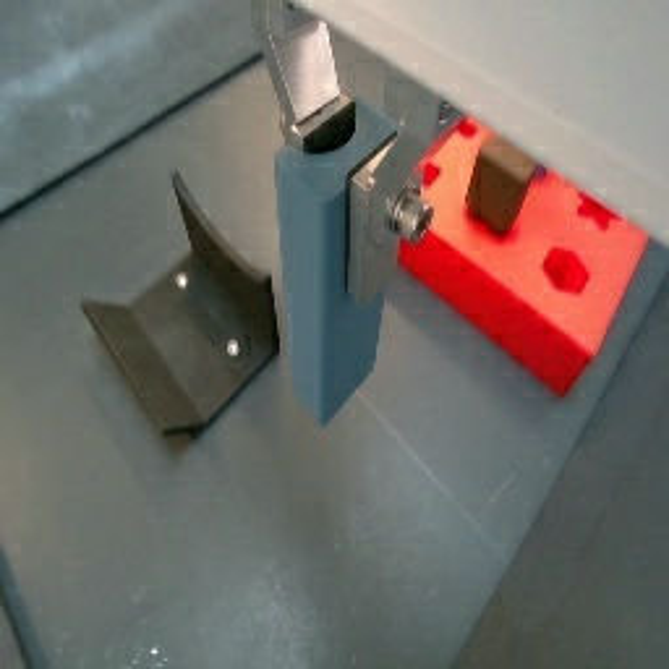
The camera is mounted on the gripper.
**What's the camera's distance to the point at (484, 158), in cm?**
30.5 cm

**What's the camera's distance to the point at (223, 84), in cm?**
51.5 cm

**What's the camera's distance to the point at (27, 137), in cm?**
41.7 cm

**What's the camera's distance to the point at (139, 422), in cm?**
32.0 cm

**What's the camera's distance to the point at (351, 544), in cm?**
28.1 cm

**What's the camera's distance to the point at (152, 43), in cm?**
47.3 cm

